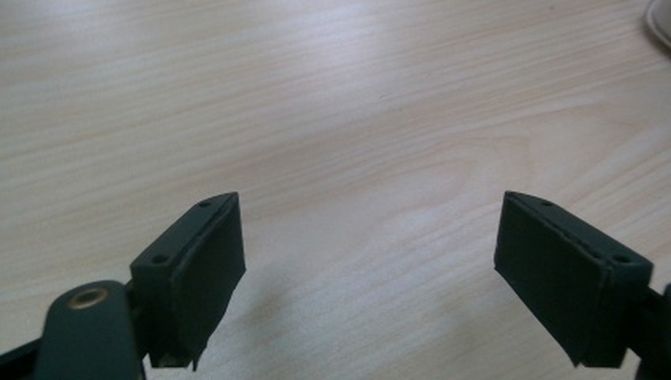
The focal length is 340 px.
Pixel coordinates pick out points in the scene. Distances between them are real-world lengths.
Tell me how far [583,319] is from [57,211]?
171 mm

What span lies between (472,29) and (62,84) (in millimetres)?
218

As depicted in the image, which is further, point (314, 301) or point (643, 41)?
point (643, 41)

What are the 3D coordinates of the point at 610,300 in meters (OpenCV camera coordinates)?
(0.051, 0.020, 0.063)

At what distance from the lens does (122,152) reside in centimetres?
14.8

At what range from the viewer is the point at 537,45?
18.5cm

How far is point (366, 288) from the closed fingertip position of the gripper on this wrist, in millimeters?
28

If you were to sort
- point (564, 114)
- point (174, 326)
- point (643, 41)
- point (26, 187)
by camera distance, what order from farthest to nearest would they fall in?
point (643, 41) → point (564, 114) → point (26, 187) → point (174, 326)

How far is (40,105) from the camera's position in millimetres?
162

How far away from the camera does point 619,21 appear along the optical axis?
19.5 centimetres

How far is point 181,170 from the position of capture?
0.143 metres

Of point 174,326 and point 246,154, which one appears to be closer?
point 174,326

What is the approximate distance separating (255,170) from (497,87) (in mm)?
123

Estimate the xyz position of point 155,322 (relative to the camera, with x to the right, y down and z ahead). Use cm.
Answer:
(-3.4, 2.5, 6.4)

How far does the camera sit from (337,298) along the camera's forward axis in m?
0.116

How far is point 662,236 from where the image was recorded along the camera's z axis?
0.127 meters

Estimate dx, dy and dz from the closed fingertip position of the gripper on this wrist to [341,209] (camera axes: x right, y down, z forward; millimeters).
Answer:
(-8, 1, 21)

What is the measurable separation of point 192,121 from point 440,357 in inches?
5.46

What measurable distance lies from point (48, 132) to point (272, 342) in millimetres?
140

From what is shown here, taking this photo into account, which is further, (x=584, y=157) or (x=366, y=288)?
(x=584, y=157)

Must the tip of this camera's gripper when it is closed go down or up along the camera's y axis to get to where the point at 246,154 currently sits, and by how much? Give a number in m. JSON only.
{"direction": "up", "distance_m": 0.022}

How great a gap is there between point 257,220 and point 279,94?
6.7cm

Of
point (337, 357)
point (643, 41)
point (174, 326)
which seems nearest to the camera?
point (174, 326)

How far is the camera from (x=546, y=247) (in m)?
0.076

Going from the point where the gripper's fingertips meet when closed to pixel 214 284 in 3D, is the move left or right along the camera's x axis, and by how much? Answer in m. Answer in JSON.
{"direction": "left", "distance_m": 0.038}

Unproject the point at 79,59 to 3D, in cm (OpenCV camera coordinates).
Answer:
(-13.4, -6.8, 17.9)

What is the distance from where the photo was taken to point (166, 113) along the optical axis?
159mm
